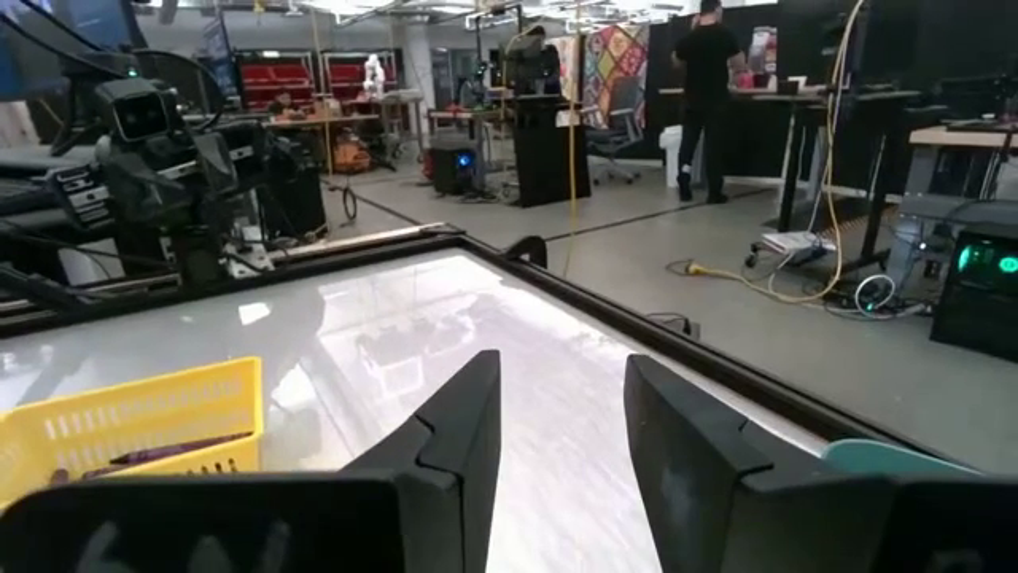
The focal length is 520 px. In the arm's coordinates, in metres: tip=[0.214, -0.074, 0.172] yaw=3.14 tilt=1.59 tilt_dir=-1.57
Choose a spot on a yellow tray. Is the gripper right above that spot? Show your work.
Yellow tray: pixel (69, 432)
Going straight down, the gripper lands: below the picture
Offset right in the picture ≈ -0.305 m
Offset up in the picture ≈ 0.185 m
Picture right, in the arm's axes = (cos(yaw), sin(yaw)) = (cos(3.14), sin(3.14)) = (-1.000, 0.002)
Picture up, in the arm's axes = (-sin(yaw), cos(yaw)) = (-0.002, -1.000)
Move = offset right × picture right + offset up × picture up = -0.305 × (-1.000, 0.002) + 0.185 × (-0.002, -1.000) = (0.305, -0.186) m
New position = tip + move = (0.214, -0.074) + (0.305, -0.186) = (0.519, -0.260) m
Length of the move = √(0.305² + (-0.186)²) = 0.357 m
Lined up (within 0.02 m)? 0.357 ≥ 0.02, so no
